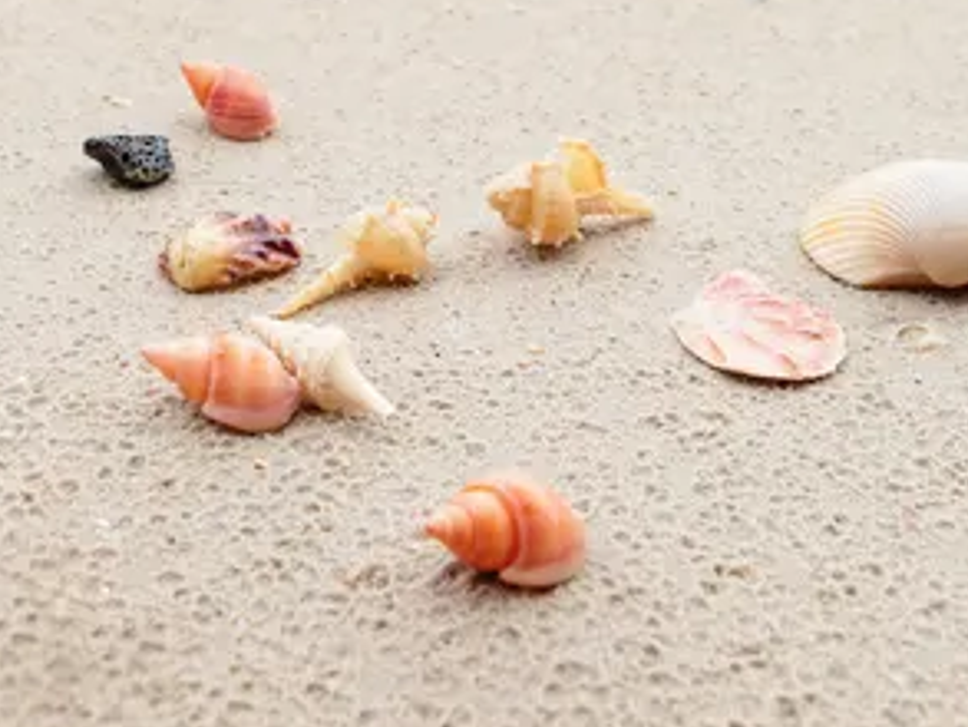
<question>Distance between the orange spiral shell near (513,530) and the seashell near (936,229) please
A. 283 mm
B. 156 mm
C. 86 mm</question>
<answer>B.</answer>
<question>Distance between the point at (308,160) and the point at (586,431) please
A. 234 mm
B. 147 mm</question>
<answer>B.</answer>
<question>Distance between the point at (120,229) and the point at (206,292) please
A. 20 mm
B. 41 mm</question>
<answer>B.</answer>
